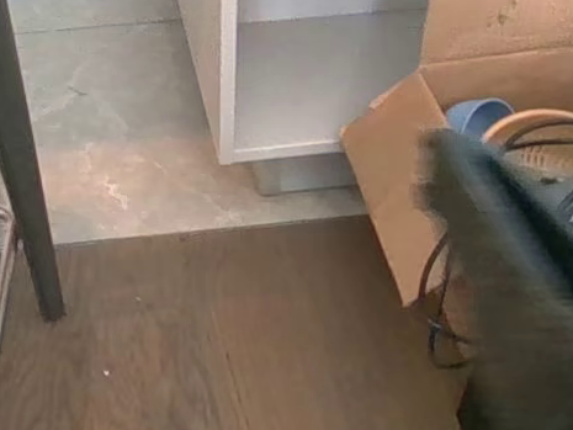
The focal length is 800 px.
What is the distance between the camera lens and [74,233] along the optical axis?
40.54 inches

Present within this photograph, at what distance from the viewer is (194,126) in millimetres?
1222

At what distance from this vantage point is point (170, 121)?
1224 mm

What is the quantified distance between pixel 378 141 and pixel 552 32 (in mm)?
239

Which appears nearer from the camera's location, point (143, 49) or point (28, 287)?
point (28, 287)

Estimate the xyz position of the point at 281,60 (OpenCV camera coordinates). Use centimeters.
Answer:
(-1.2, -22.2, 114.9)

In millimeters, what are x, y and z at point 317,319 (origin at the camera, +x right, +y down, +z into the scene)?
(31, 123, 955)

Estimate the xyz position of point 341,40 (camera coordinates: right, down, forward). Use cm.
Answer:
(7.7, -26.1, 120.0)

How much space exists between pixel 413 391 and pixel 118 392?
32.0 cm

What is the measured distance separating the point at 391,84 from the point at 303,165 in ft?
0.539

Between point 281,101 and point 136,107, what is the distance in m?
0.297

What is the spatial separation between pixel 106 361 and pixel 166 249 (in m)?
0.190

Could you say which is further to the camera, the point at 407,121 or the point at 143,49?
the point at 143,49

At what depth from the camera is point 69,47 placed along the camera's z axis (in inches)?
54.09

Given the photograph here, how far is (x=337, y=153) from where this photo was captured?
110.3 cm

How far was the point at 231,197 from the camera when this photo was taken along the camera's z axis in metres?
1.102

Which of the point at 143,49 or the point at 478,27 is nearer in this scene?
the point at 478,27

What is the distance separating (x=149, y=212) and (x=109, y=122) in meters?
0.224

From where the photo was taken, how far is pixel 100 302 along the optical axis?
37.28 inches

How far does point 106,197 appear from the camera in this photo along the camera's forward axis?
108.8 cm

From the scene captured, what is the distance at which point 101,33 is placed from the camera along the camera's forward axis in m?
1.414
